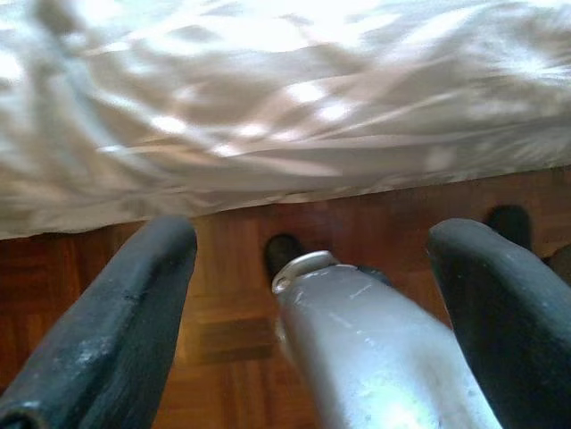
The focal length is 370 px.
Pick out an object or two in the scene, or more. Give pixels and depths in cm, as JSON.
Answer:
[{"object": "wooden floor", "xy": [223, 296], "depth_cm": 64.1}]

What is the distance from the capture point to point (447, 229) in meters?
0.094

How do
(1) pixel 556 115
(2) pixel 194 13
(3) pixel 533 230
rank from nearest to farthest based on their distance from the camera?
(2) pixel 194 13, (1) pixel 556 115, (3) pixel 533 230

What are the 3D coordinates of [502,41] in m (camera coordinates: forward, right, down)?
(0.199, 0.124, -0.097)

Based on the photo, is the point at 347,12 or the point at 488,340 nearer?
the point at 488,340

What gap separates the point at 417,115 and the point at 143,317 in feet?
0.666

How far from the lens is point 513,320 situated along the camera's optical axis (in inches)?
2.59

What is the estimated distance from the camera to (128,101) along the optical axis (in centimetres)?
19.9

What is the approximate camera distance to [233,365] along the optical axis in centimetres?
64.9

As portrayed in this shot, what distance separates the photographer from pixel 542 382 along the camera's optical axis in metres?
0.060

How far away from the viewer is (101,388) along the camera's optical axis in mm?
54

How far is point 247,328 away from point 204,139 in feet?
1.630

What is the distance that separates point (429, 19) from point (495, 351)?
18.5 centimetres

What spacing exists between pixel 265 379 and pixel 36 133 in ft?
1.879

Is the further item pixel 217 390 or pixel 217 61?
pixel 217 390

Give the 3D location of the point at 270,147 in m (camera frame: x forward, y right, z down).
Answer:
(0.221, -0.008, -0.041)

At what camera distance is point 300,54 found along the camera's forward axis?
197mm

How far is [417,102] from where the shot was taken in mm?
212
